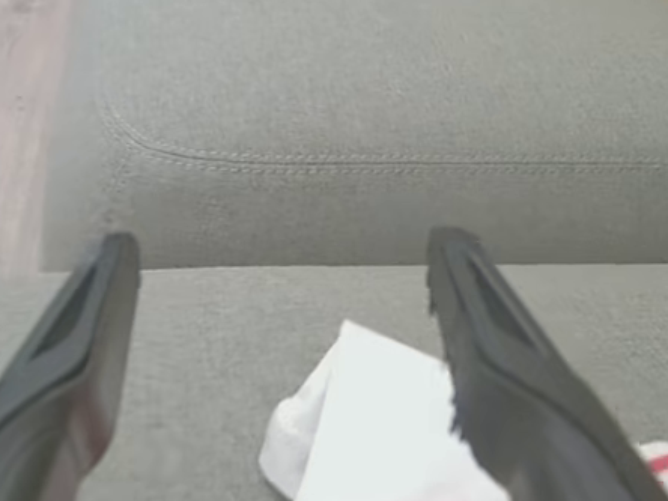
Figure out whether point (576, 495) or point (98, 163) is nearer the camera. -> Point (576, 495)
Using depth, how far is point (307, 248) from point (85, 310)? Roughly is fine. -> About 345 mm
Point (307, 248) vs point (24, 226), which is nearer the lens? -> Point (307, 248)
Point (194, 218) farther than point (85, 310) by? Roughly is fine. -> About 328 mm
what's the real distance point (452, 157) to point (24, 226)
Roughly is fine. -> About 562 mm
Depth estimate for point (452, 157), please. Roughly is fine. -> About 449 mm
